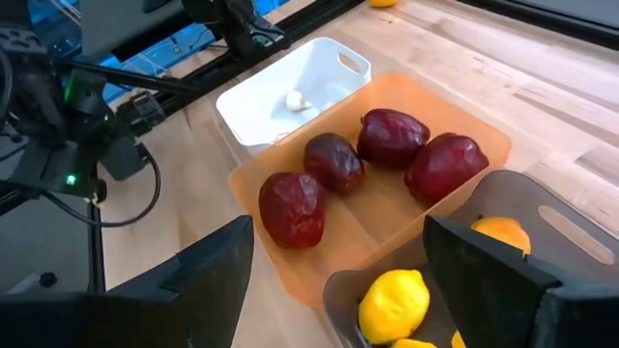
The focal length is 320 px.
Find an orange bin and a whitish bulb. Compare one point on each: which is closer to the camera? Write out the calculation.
Orange bin: at (374, 217), depth ≈ 36.0 cm
Whitish bulb: at (297, 104), depth ≈ 48.8 cm
Compare the depths: 36.0 < 48.8
Closer to the camera: orange bin
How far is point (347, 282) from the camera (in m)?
0.26
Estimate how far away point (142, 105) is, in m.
0.50
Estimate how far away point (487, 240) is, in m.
0.08
